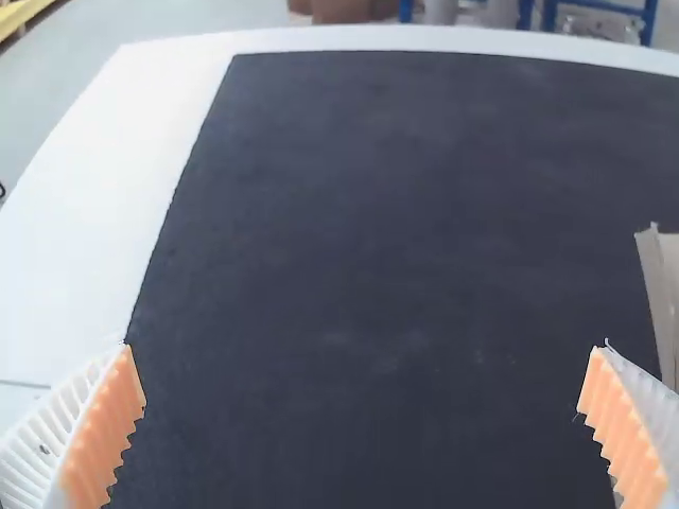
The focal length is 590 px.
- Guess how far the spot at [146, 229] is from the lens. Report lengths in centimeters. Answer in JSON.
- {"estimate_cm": 55.6}
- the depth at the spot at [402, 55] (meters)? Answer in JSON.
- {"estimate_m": 0.872}
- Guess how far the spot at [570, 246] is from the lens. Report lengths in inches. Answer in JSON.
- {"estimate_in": 21.3}
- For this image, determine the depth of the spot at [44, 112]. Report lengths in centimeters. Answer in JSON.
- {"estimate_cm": 239.7}
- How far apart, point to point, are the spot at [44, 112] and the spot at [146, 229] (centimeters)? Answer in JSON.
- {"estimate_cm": 240.9}
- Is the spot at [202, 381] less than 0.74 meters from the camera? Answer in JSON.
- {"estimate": true}
